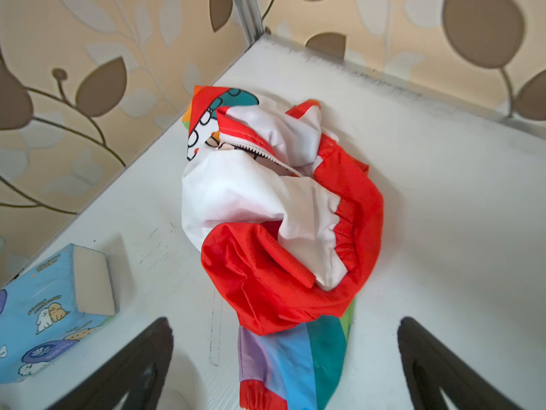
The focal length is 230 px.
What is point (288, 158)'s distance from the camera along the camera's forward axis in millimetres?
292

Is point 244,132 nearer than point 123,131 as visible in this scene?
Yes

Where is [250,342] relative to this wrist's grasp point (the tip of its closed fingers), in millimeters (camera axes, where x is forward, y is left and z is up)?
(150, 26, -86)

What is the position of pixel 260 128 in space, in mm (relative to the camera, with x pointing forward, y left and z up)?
(272, 14, 85)

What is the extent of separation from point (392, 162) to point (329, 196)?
0.114m

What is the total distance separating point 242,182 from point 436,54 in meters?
0.330

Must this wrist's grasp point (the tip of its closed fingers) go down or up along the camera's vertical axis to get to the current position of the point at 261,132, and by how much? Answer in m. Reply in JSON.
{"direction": "up", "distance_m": 0.128}

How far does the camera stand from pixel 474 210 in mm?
252

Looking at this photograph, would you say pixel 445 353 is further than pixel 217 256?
No

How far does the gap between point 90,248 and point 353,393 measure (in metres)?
0.380

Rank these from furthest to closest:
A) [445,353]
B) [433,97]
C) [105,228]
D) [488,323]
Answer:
1. [105,228]
2. [433,97]
3. [488,323]
4. [445,353]

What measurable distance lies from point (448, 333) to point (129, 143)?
606mm

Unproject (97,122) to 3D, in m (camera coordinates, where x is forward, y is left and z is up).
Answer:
(0.444, 0.328, 0.146)

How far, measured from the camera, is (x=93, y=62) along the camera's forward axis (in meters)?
0.394

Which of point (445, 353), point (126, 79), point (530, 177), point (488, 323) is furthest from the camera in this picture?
point (126, 79)

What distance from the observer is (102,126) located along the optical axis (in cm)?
45.3

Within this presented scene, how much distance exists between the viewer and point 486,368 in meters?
0.202

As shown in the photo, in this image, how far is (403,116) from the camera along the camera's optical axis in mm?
323

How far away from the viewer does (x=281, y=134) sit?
0.281 meters

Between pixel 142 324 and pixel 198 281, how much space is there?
0.283 feet

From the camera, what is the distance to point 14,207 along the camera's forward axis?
42.1cm

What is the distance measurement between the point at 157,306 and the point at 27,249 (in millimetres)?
357

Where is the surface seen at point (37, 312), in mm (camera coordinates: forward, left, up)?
(283, 273, -116)

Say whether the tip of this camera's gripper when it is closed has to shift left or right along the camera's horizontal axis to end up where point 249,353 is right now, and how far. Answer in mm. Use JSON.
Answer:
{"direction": "left", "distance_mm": 26}

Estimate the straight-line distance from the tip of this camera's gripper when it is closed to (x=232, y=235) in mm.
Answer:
146

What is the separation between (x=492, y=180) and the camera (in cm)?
25.9

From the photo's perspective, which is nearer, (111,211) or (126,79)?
(111,211)
